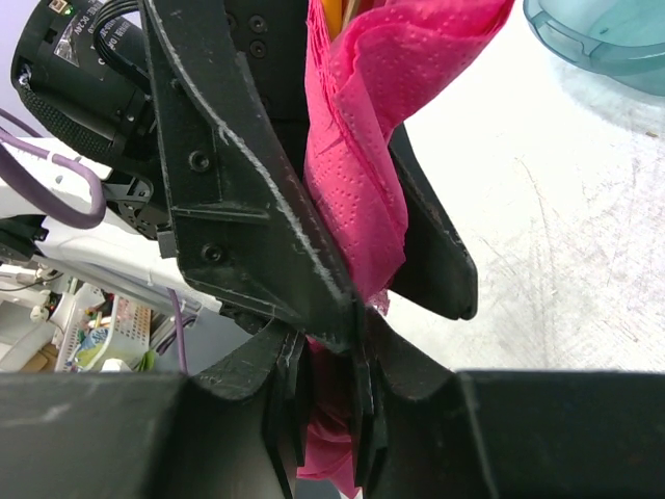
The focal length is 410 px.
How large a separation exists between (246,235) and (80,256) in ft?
1.299

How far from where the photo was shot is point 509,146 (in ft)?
1.552

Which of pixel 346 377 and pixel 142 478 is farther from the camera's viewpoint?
pixel 346 377

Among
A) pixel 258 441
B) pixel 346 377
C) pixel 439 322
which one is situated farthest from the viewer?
pixel 439 322

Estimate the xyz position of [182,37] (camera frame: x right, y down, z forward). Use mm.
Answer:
(-38, -54, 105)

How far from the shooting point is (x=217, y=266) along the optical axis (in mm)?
119

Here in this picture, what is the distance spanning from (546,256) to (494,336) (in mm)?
90

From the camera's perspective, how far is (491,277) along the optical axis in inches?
16.11

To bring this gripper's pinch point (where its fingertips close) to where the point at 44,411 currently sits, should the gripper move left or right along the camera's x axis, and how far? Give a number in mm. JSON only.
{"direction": "left", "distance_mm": 19}

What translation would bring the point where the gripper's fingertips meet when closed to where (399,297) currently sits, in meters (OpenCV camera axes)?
(0.084, 0.039, 0.329)

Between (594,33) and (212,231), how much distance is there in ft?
1.772

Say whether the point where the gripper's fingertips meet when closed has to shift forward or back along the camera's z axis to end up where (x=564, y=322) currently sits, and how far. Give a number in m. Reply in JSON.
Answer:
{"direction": "forward", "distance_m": 0.194}

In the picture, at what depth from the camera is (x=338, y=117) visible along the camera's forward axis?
9.7cm

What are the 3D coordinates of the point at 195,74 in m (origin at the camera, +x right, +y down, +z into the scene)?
(-0.034, -0.044, 0.103)

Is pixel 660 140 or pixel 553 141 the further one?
pixel 553 141

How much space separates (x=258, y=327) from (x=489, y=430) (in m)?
0.474

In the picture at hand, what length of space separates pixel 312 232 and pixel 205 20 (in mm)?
67

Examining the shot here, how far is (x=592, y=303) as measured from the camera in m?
0.335

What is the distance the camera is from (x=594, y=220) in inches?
14.38

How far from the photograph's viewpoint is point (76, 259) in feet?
1.414

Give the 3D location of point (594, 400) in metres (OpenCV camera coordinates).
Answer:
(0.021, 0.012, 0.032)

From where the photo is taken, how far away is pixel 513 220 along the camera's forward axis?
0.423m

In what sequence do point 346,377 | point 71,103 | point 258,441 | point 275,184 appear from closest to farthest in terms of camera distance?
point 258,441, point 275,184, point 346,377, point 71,103

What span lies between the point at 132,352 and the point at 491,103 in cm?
77.7

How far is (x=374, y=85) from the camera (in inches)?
3.82

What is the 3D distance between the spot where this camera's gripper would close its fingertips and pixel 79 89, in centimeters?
14.4

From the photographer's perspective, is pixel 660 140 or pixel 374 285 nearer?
pixel 374 285
